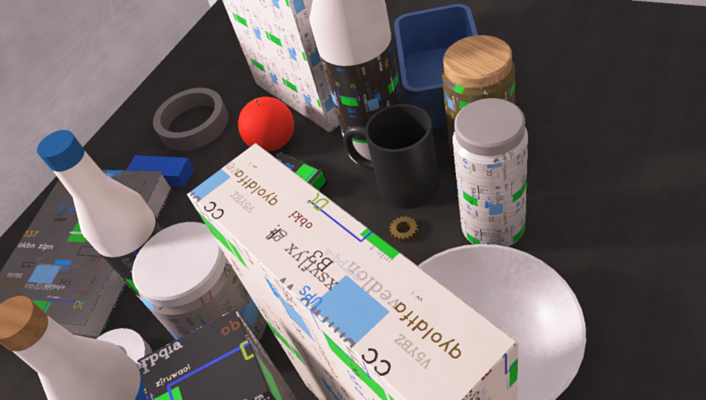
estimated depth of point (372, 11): 57.9 cm
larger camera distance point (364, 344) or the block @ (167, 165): The block @ (167, 165)
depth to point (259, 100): 74.3 cm
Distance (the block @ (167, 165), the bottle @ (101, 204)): 24.6 cm
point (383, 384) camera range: 26.8 cm
